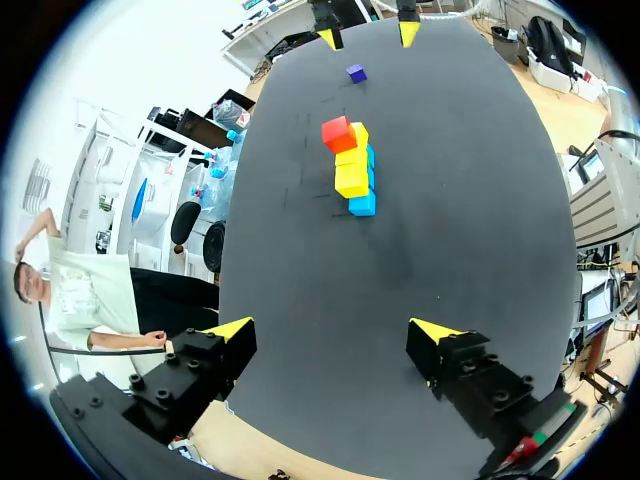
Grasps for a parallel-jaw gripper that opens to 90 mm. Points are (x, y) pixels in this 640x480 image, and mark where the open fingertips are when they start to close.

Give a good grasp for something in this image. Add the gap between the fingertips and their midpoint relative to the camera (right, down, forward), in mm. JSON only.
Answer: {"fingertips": [[327, 157], [368, 149]], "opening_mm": 53, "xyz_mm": [20, -107, 231]}

